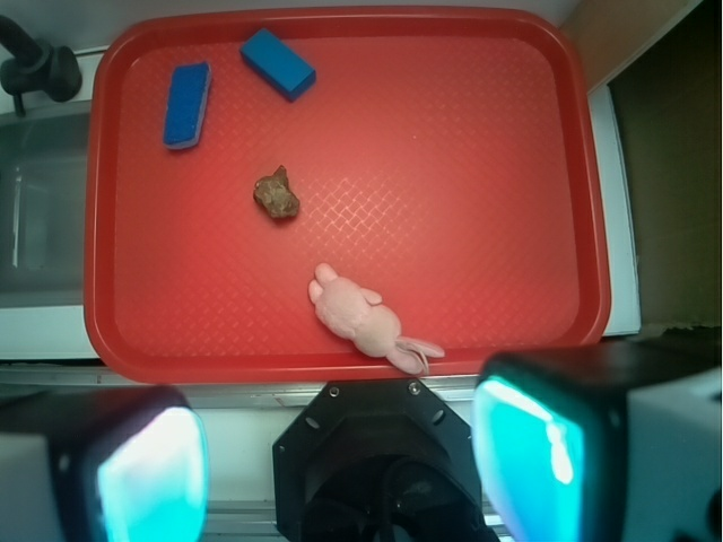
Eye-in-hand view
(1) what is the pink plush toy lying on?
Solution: the red tray
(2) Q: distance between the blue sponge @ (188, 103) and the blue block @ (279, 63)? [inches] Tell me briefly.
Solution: 3.2 inches or so.
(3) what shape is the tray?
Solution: it's a rectangle with rounded corners.
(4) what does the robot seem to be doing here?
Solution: it looks like it's getting ready to pick up or sort the small objects in front of it.
